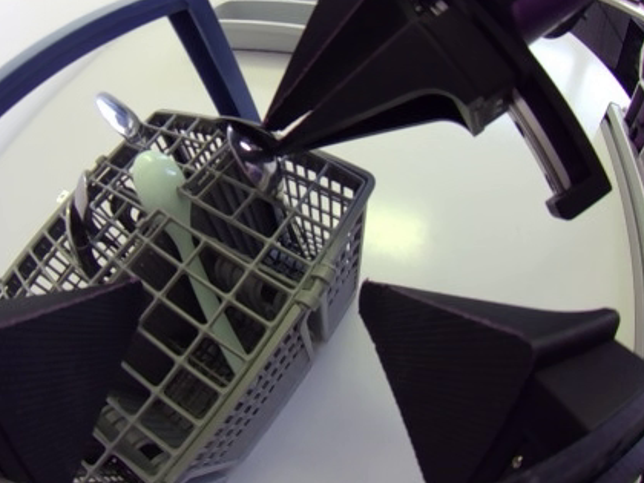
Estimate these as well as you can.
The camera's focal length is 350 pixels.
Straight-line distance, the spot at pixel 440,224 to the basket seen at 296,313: 190 mm.
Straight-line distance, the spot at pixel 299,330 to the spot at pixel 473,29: 126 mm.
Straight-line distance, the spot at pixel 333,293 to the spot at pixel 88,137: 414 mm.
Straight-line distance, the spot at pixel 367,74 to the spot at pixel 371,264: 176 mm.
